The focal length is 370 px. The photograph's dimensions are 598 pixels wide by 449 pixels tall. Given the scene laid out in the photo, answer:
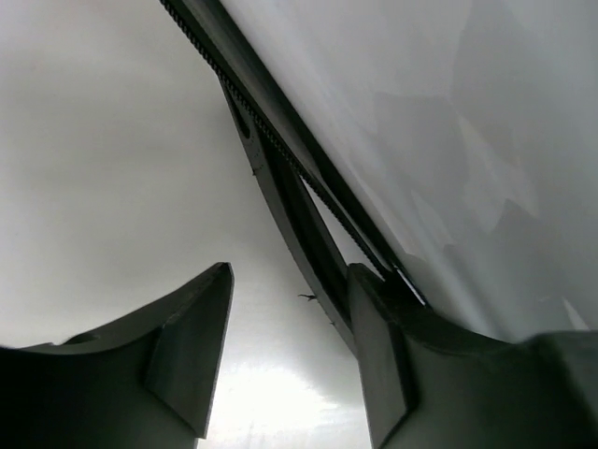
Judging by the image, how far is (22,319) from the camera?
16.6 cm

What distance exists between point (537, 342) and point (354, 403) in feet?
0.743

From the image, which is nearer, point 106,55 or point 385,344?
point 385,344

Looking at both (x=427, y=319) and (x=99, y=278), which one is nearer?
(x=427, y=319)

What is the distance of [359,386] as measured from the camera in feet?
0.783

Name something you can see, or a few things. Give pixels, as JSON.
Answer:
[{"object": "zip track", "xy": [281, 151]}]

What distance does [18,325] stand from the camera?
16.5cm

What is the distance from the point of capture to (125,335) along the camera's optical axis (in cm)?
7.6

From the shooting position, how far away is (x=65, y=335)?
17.2 cm

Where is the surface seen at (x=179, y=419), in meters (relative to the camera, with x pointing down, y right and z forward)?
(0.046, -0.029, 0.088)

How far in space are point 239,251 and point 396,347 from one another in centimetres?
14.6

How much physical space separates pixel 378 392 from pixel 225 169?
0.151 metres

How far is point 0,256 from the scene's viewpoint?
16.3 centimetres

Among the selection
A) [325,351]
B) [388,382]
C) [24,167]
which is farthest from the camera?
[325,351]

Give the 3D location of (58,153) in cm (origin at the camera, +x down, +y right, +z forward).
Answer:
(-3.6, -11.7, 17.4)

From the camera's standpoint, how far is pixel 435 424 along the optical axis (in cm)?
6.0

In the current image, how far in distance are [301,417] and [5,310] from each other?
16.5cm

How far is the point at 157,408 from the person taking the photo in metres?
0.074
